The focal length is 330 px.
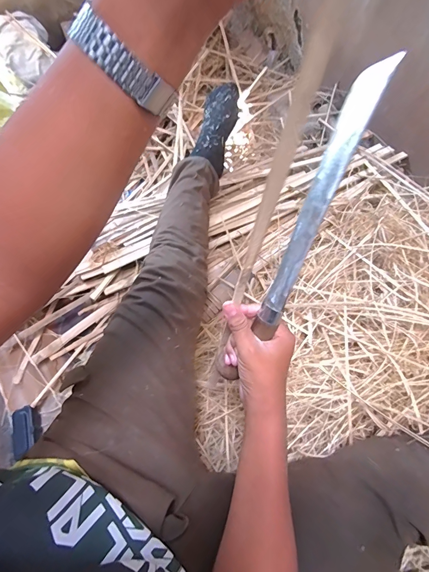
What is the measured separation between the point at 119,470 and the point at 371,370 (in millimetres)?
490

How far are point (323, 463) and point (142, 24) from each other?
0.554m

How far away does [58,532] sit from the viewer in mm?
260

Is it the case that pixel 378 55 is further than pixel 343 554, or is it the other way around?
pixel 378 55

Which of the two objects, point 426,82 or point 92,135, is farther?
point 426,82

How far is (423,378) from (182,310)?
0.451 m

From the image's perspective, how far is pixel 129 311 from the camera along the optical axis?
0.543 m

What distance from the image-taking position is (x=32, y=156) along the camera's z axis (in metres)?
0.195

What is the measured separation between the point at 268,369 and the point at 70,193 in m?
0.280

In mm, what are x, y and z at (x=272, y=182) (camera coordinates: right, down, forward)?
(49, -87, 278)

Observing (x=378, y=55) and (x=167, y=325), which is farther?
(x=378, y=55)

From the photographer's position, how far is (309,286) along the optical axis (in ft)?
2.627

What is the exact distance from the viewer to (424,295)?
2.261ft

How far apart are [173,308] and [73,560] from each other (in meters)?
0.353

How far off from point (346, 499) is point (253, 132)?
989 mm

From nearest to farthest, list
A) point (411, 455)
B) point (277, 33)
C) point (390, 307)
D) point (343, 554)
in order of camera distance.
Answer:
1. point (343, 554)
2. point (411, 455)
3. point (390, 307)
4. point (277, 33)

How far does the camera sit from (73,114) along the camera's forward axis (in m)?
0.185

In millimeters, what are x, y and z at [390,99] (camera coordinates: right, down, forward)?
(481, -510, 899)

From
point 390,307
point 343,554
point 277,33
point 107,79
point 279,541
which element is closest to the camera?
point 107,79

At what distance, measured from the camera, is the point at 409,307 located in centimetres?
66.7

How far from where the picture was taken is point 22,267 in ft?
0.710

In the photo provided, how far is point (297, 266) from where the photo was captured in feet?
1.185

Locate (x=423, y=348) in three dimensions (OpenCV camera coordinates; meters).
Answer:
(0.393, 0.118, 0.619)
